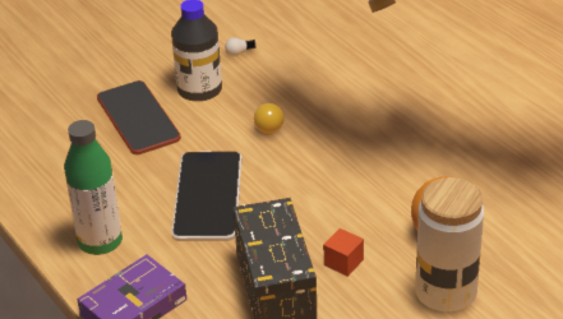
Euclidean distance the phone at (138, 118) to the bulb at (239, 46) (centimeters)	19
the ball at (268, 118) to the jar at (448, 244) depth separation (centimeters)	30
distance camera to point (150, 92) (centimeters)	179
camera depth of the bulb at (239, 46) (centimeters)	185
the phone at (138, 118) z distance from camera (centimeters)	175
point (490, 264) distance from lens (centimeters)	153
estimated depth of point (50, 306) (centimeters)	268
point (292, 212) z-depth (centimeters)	150
